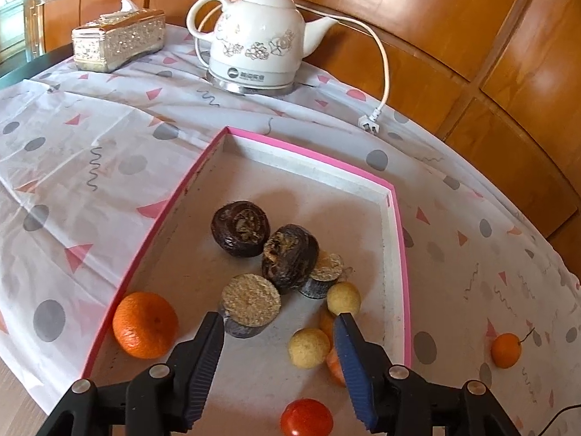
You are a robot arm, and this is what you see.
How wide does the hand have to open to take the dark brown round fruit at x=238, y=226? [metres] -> Measured across, the dark brown round fruit at x=238, y=226 comes to 0.042 meters.
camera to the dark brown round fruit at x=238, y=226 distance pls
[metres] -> The range from the camera to the dark brown round fruit at x=238, y=226 is 0.190 meters.
